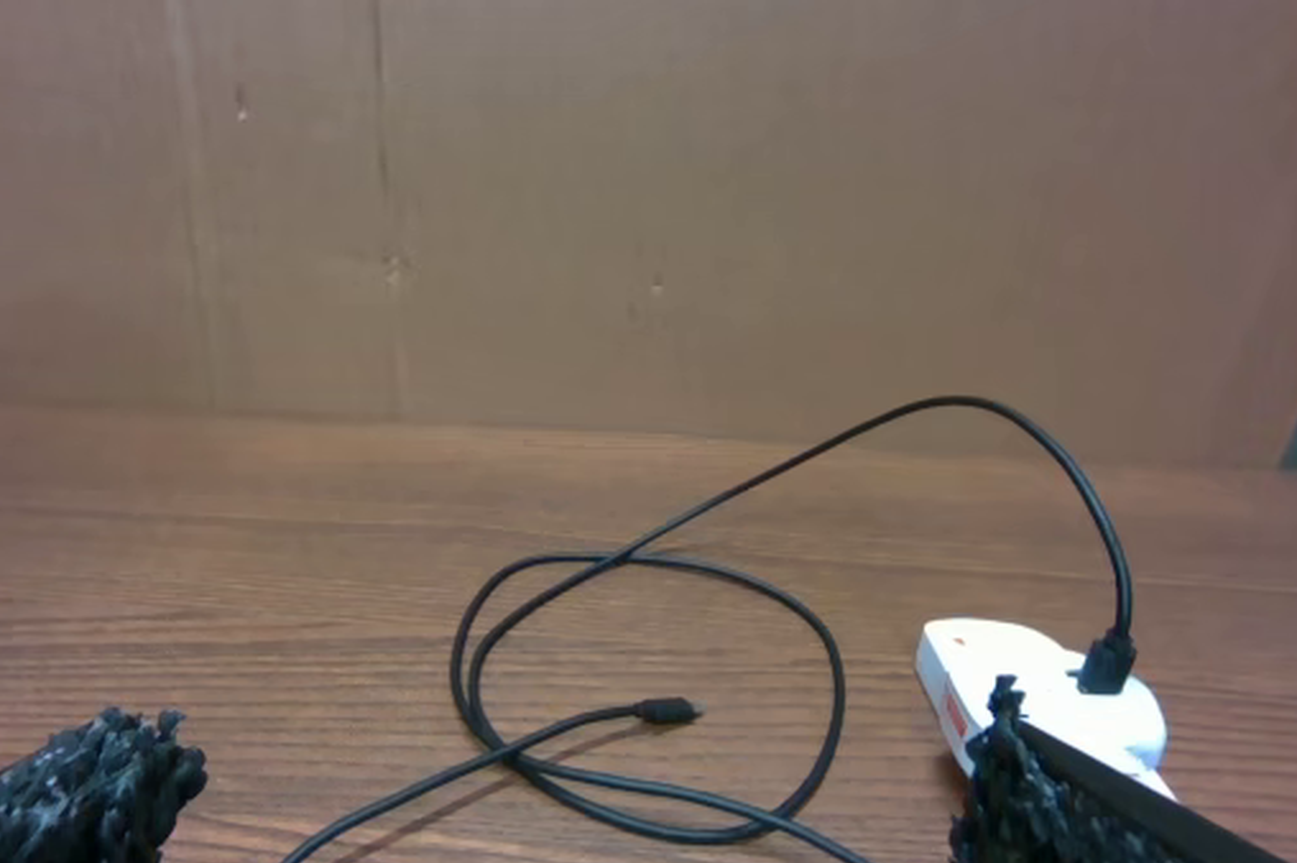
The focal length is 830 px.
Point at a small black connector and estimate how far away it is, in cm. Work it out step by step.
Location: (1104, 675)
Endpoints: (1095, 694), (1120, 635)
Size in pixels = √((1120 − 1095)² + (694 − 635)²) = 64 px
Physical size ≈ 2.3 cm
Depth = focal length × physical size ÷ size in pixels = 830 × 2.3 ÷ 64 = 29.8 cm
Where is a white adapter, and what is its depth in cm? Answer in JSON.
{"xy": [974, 649], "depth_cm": 36.1}
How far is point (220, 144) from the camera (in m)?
0.580
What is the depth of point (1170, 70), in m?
0.515
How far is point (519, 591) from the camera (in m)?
0.445
